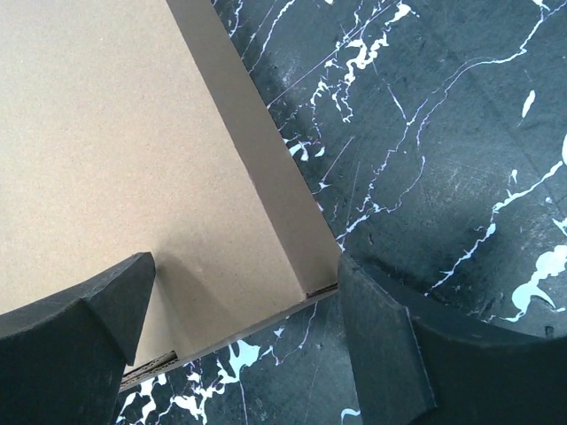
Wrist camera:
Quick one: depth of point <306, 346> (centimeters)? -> 18.9 centimeters.
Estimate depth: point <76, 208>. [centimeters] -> 17.8 centimeters.
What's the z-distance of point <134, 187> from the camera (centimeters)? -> 16.3 centimeters.
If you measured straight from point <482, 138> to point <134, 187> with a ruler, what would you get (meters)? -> 0.146 meters.
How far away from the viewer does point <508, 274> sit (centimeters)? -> 15.4 centimeters.
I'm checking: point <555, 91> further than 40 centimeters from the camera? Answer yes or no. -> No.
